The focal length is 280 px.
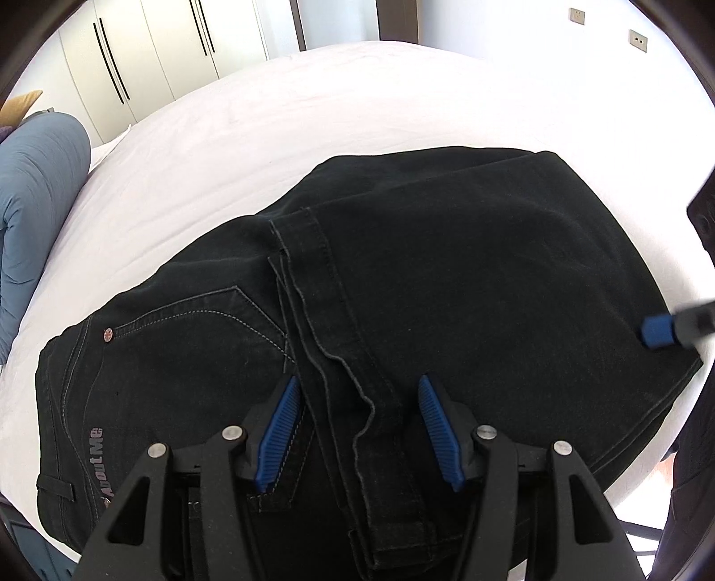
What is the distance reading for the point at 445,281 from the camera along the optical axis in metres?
0.14

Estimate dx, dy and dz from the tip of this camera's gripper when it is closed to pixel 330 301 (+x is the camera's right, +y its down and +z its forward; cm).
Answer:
(-1.3, -3.7, 0.5)

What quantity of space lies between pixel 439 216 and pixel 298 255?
0.278 feet

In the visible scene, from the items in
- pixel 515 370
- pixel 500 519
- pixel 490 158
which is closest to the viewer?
pixel 500 519

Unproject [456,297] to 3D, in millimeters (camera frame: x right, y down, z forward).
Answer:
(50, -5, 136)

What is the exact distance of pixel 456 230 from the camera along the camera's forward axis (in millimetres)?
148

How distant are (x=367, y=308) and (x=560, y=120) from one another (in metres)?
0.41

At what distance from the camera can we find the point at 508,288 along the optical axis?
13.6 centimetres

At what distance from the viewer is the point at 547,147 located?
209 mm

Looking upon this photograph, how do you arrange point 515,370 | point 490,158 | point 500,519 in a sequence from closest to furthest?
point 500,519 → point 515,370 → point 490,158

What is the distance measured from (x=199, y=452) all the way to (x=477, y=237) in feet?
0.55

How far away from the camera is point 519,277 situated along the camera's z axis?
137mm

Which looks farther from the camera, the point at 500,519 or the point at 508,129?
the point at 508,129

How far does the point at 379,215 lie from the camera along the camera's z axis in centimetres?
15.2

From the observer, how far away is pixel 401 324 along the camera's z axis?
0.428ft

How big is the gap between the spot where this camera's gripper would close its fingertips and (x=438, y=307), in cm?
5.3

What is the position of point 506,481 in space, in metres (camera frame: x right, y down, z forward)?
(0.040, 0.047, 0.055)

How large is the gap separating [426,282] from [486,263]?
0.04m

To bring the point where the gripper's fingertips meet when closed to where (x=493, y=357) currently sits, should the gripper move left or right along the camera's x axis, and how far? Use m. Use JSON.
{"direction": "right", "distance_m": 0.067}

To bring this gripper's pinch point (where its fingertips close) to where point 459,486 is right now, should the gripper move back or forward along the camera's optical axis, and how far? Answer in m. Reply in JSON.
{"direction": "back", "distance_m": 0.067}

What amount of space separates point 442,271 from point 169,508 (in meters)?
0.15

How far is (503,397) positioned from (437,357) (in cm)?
3.9

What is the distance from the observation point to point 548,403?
10.8 cm

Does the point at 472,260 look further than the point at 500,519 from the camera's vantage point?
Yes

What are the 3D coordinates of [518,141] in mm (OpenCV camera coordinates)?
(168, -173, 214)

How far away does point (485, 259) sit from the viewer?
0.467 feet

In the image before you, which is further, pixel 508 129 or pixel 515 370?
pixel 508 129
